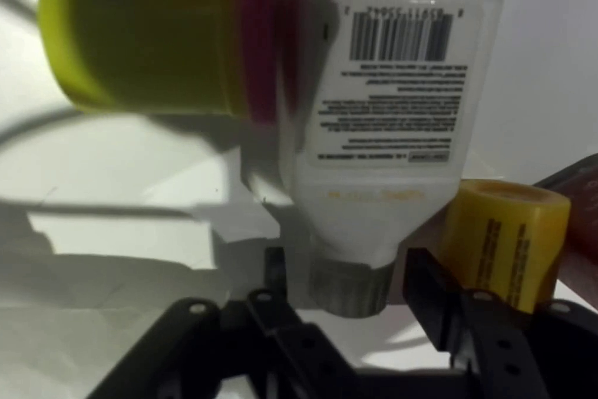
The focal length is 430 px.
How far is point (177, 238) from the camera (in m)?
0.175
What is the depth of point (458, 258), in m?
0.148
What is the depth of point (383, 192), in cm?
11.8
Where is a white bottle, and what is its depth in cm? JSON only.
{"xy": [383, 63], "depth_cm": 10.3}
